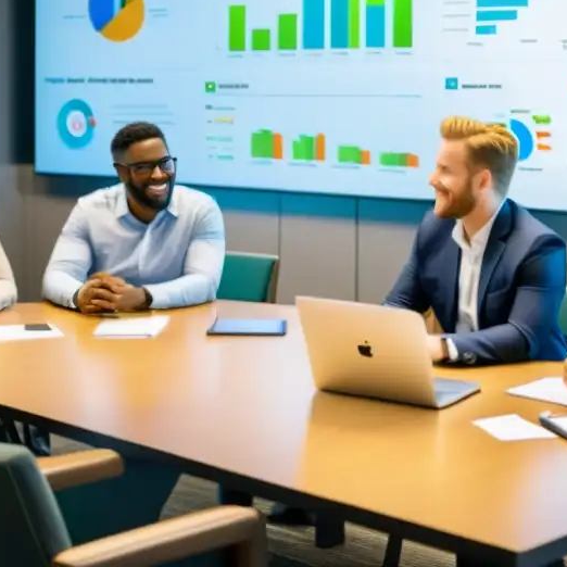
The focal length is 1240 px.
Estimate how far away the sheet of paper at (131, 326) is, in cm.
394.3
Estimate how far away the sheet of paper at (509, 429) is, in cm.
267.8
